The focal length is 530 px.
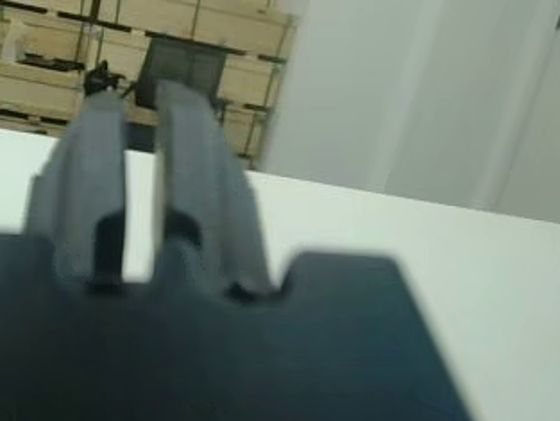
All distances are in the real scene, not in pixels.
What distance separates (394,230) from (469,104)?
118.03 inches

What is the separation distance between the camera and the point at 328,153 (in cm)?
335.3

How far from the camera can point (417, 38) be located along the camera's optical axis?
3247 mm

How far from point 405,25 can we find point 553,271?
280.9cm

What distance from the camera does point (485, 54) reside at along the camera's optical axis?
3.357m

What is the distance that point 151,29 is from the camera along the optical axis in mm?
3043

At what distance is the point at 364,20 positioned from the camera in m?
3.151

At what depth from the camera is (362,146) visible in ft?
11.096

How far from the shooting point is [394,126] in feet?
11.086

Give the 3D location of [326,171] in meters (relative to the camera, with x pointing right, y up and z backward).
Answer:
(0.274, 0.243, -3.384)

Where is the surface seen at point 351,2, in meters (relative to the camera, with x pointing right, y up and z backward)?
(0.411, 1.186, -3.103)

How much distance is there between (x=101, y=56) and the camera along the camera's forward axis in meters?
3.013

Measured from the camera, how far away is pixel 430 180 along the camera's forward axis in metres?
3.521

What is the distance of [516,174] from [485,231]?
2792mm

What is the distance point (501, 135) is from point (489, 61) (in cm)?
43.5

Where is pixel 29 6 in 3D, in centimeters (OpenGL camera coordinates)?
(-148.1, 123.1, -285.2)

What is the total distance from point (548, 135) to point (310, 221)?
2955mm

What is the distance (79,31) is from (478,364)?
10.284ft
